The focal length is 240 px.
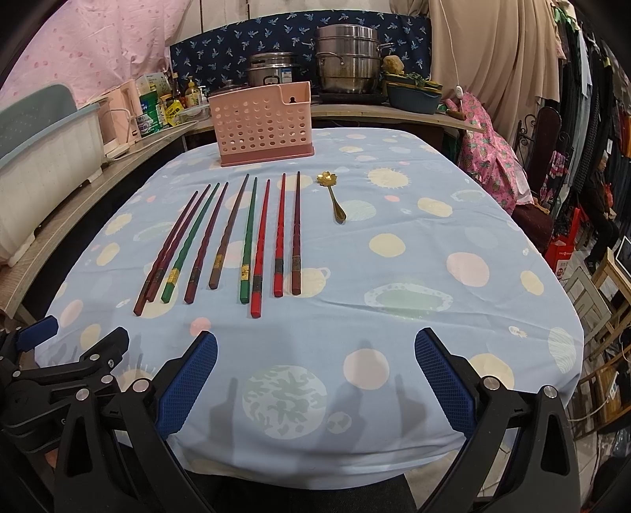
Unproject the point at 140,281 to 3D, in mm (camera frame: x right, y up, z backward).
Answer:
(-194, -18, -217)

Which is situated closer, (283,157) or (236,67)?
(283,157)

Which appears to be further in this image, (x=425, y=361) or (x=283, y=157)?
(x=283, y=157)

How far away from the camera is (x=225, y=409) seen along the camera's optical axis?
128mm

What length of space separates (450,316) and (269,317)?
141 millimetres

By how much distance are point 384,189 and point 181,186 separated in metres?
0.35

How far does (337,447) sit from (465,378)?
87 millimetres

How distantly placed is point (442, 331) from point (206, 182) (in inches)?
15.95

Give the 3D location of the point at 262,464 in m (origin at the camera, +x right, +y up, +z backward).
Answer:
(-0.031, -0.115, -0.104)

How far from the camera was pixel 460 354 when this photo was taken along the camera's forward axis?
0.474 feet

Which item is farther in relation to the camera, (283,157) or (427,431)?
(283,157)

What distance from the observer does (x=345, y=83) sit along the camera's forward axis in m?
0.78

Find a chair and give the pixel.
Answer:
(540, 142)

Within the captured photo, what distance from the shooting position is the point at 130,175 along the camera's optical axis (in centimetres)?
43.0

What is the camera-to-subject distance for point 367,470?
10.0cm

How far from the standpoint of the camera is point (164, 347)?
0.16 meters

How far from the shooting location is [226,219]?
11.25 inches

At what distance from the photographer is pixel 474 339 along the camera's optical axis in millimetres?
151
